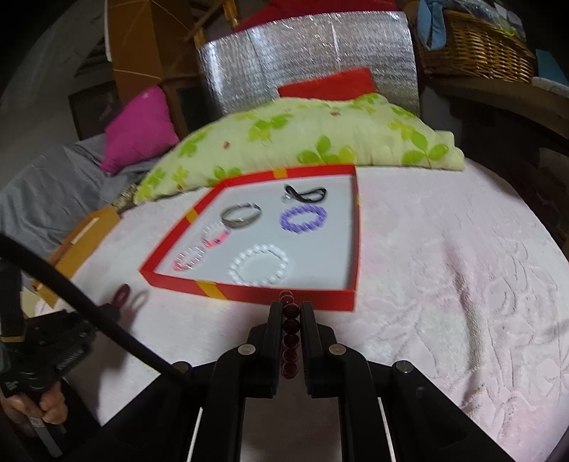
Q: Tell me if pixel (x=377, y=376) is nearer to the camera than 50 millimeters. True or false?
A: False.
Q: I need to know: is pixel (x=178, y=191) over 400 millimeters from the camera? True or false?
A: True.
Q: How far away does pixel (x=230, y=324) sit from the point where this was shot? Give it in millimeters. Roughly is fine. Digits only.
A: 194
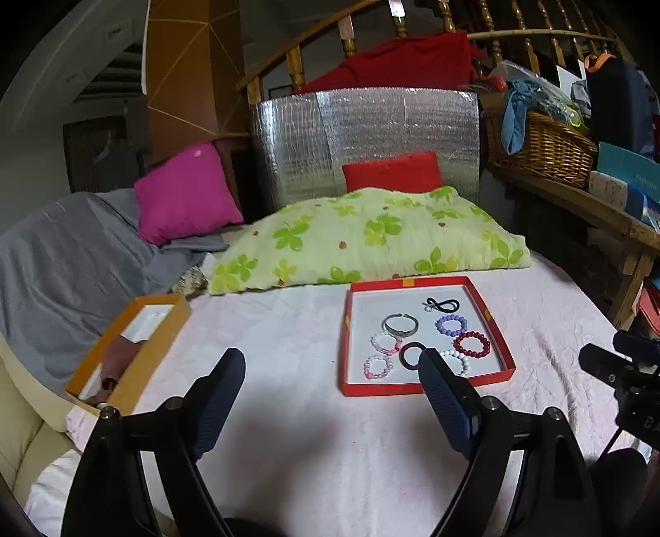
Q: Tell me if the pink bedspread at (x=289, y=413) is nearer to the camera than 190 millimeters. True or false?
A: False.
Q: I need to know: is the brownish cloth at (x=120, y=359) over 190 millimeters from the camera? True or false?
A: True.
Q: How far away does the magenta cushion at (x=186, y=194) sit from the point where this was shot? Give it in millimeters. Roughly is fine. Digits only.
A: 743
